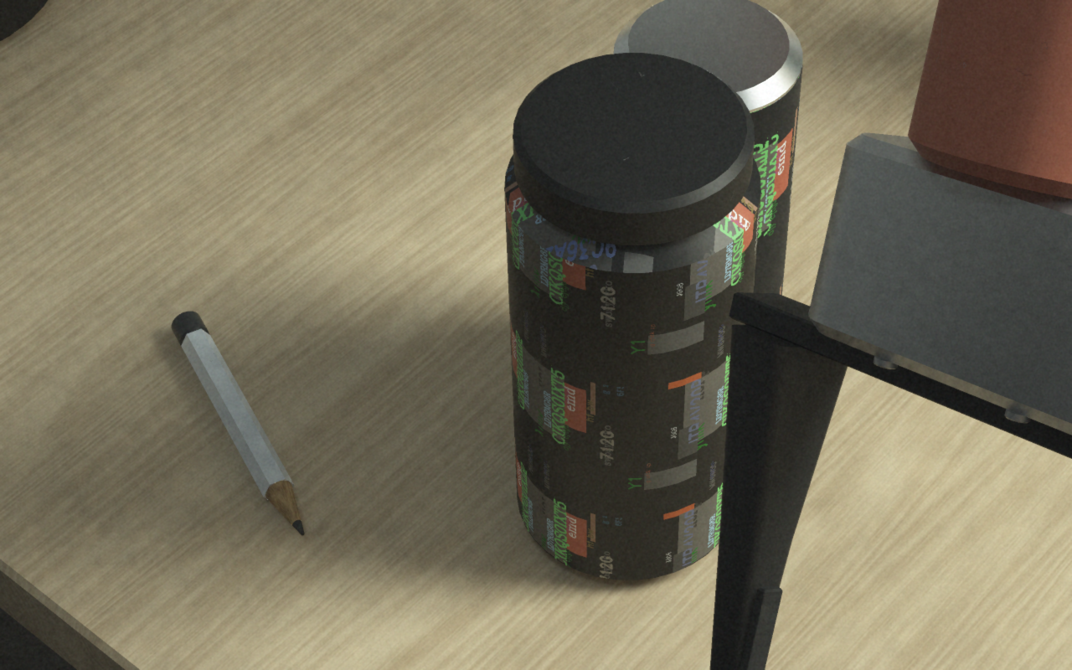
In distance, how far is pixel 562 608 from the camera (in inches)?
24.94

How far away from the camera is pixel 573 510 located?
616 mm

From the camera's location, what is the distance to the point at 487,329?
0.71m

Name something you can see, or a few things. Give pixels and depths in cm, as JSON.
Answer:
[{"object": "jar", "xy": [626, 306], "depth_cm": 54.9}]

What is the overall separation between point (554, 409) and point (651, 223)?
78 mm

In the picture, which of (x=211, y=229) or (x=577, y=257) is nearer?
(x=577, y=257)

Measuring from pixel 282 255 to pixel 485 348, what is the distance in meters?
0.08

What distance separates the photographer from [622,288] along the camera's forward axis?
1.786ft

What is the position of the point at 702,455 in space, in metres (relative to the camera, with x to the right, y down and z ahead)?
(0.046, 0.034, 0.601)

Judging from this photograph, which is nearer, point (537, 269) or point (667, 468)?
point (537, 269)

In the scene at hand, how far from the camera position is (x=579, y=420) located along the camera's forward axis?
58.6cm

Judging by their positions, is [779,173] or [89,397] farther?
[89,397]

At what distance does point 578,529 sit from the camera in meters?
0.62

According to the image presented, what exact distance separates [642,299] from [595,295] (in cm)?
1.2

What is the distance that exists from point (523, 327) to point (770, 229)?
0.298 feet

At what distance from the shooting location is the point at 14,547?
0.65 meters

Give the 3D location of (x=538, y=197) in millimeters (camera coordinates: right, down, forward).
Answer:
(1, -35, 542)

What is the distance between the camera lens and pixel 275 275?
2.399 ft
